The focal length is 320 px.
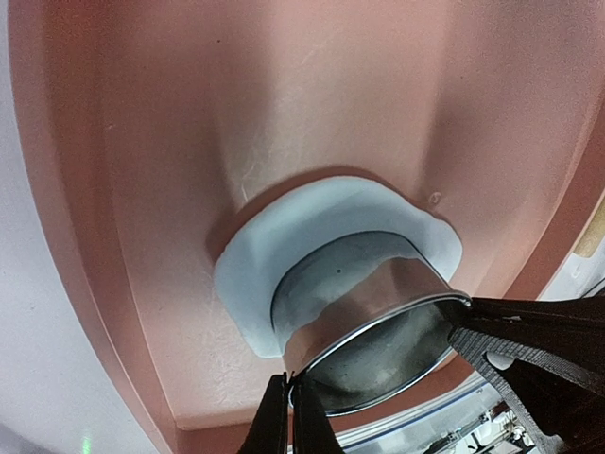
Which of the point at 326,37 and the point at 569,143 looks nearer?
the point at 326,37

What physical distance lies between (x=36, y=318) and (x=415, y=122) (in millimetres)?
164

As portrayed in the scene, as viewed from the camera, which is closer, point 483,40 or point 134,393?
point 483,40

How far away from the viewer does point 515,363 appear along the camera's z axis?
9.5 centimetres

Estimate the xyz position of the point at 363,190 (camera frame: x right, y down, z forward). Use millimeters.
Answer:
(20, -9, 92)

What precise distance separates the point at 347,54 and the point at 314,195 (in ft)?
0.125

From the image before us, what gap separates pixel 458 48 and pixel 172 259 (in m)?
0.104

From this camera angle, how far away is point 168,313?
0.330ft

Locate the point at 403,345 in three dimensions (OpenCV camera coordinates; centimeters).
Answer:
(4.5, 5.1, 12.1)

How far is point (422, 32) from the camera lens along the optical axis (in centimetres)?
7.1

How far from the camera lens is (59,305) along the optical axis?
0.104m

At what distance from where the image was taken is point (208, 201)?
81mm

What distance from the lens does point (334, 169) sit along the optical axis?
8.7 cm

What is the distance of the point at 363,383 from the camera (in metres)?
0.119

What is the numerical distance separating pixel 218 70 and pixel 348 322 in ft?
0.231

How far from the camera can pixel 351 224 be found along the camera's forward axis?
0.325 feet

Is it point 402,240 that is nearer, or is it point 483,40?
point 483,40

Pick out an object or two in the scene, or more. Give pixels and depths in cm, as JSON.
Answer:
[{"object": "soft white dough sheet", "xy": [285, 241], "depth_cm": 9.4}]
